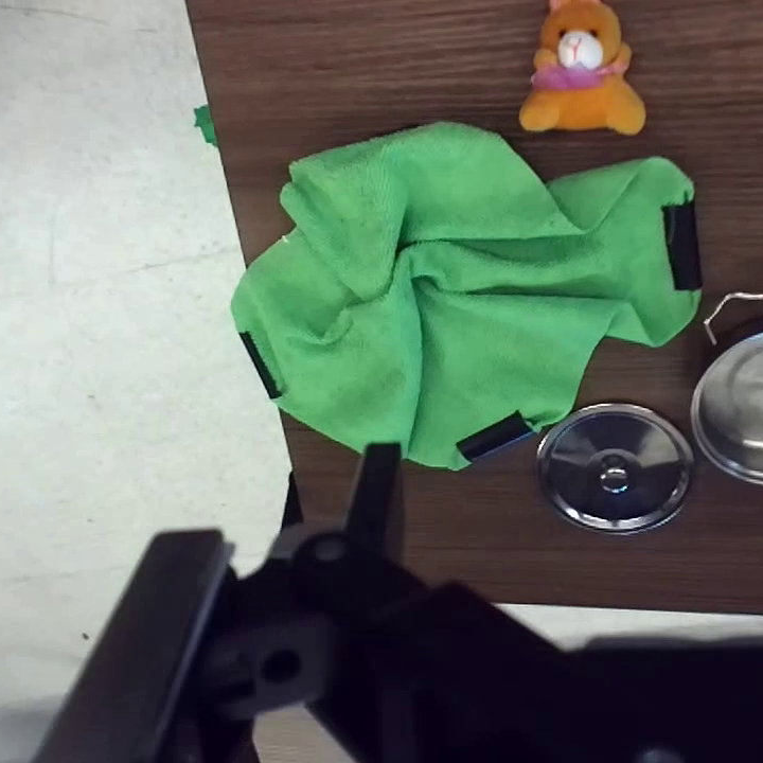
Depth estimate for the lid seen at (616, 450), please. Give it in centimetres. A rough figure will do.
48 centimeters

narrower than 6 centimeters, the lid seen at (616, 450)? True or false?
false

